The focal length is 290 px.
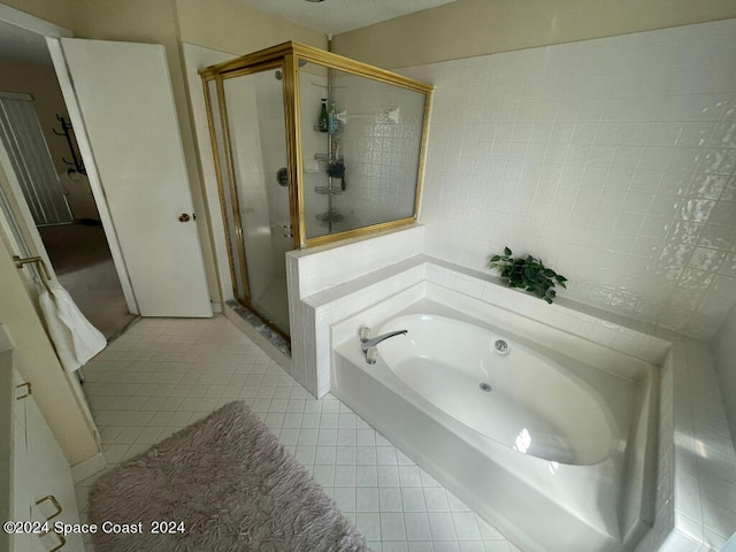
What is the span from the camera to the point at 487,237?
6.43 ft

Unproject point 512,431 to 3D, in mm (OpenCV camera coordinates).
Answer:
(778, 840, 1580)

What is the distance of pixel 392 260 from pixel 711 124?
1615mm

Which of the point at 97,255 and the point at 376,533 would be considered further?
the point at 97,255

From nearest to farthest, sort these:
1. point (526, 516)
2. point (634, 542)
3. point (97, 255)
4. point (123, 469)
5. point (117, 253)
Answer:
point (634, 542) < point (526, 516) < point (123, 469) < point (117, 253) < point (97, 255)

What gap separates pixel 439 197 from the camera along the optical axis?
2117 mm

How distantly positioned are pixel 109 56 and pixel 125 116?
318 mm

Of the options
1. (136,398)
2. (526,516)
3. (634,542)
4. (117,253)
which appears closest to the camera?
(634,542)

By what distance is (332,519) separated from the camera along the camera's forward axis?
1.18 metres

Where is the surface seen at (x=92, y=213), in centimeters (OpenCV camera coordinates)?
(-435, -99, 463)

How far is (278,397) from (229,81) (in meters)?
1.94

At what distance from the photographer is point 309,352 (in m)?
1.66

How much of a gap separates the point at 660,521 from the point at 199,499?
157 centimetres

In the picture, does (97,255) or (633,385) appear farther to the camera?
(97,255)

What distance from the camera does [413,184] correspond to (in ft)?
7.22

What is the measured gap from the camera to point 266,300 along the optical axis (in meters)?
2.25

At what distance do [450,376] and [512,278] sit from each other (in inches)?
29.0

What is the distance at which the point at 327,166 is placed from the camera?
190 centimetres

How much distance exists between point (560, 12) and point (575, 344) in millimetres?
1694

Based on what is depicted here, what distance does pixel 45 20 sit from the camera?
1685 mm

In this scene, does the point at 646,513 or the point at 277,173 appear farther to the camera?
the point at 277,173

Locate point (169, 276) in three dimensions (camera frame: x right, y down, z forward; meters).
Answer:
(-1.56, 0.00, 2.31)

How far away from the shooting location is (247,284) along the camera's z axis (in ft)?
7.82
